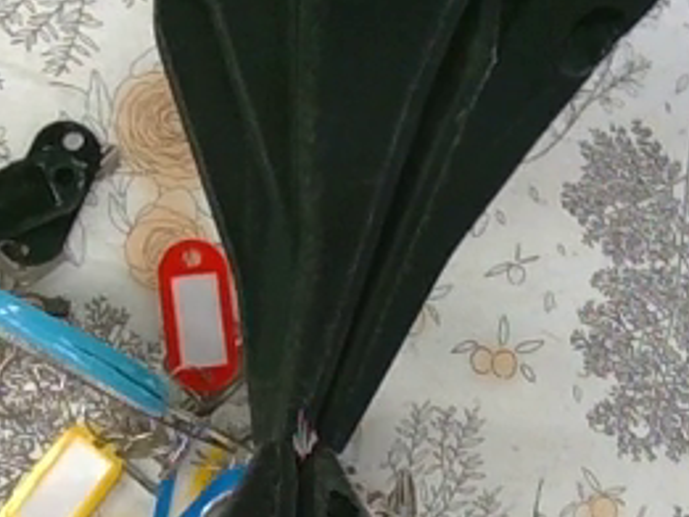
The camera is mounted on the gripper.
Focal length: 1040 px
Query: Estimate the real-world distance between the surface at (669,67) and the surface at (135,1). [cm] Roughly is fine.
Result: Best guess: 19 cm.
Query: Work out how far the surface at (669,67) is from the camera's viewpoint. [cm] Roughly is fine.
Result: It's roughly 39 cm from the lens.
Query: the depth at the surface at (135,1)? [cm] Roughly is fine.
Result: Approximately 34 cm.
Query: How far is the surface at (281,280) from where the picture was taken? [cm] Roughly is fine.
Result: I'd say 15 cm.
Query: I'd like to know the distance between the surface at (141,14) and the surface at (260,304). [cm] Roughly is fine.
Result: About 21 cm apart.
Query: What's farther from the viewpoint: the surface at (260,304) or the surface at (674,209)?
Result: The surface at (674,209) is more distant.
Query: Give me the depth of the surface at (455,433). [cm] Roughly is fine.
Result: Estimated at 34 cm.
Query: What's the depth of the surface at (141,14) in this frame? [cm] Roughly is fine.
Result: Depth: 34 cm.
